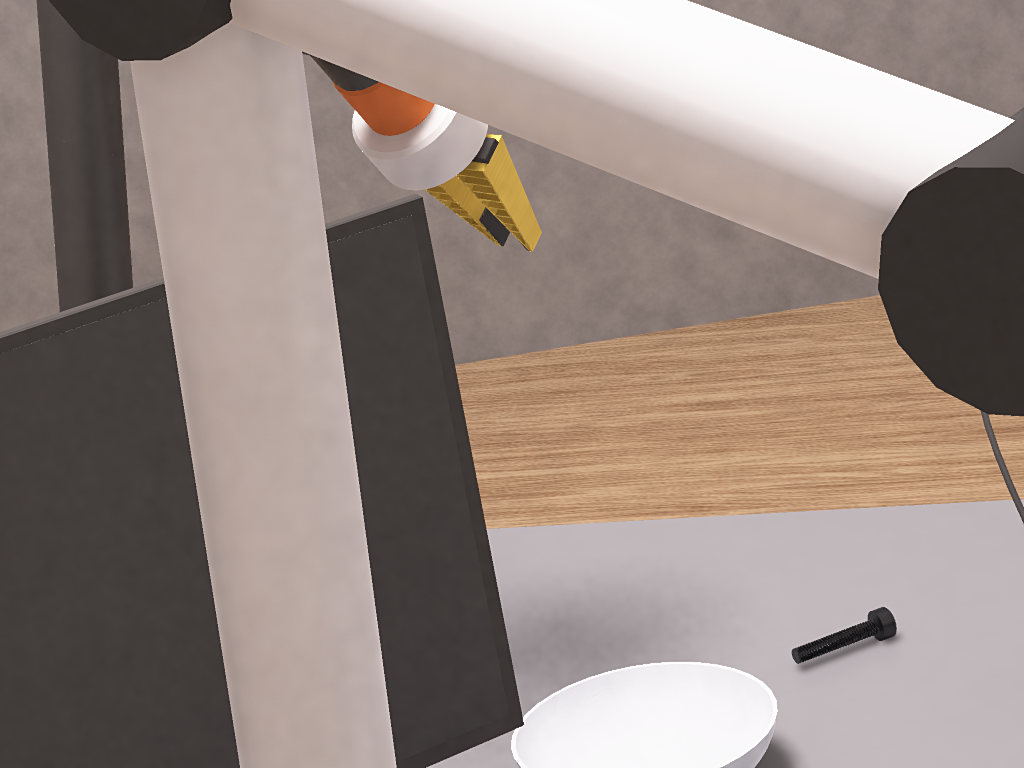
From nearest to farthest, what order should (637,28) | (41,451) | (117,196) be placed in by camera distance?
1. (637,28)
2. (41,451)
3. (117,196)

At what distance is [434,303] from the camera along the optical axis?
1683mm

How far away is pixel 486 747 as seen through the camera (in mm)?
2069

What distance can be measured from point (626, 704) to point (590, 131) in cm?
87.6

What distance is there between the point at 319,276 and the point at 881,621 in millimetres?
835

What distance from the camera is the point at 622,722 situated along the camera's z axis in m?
2.027

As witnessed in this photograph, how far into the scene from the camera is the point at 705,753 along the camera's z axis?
1.993m

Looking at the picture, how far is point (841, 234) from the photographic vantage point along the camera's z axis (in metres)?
1.178

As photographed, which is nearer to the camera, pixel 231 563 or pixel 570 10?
pixel 570 10

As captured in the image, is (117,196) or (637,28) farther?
(117,196)

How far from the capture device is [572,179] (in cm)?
526.6

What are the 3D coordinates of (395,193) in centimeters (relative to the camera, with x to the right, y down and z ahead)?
(-20.9, -34.2, 527.4)

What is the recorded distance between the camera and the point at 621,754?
2012mm

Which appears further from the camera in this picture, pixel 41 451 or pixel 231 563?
pixel 41 451

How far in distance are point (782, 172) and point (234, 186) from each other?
0.285 meters

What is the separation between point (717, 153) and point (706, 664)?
87.9cm

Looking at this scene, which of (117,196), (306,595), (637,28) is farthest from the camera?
(117,196)

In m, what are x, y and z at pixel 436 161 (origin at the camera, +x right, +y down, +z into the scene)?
(-0.050, -0.148, 1.956)

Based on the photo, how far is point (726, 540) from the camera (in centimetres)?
233.0

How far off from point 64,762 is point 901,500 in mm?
2961

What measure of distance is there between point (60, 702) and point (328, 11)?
20.32 inches

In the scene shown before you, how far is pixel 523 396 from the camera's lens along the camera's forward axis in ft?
16.969

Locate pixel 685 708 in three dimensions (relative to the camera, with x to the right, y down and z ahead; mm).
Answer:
(119, 223, 2023)
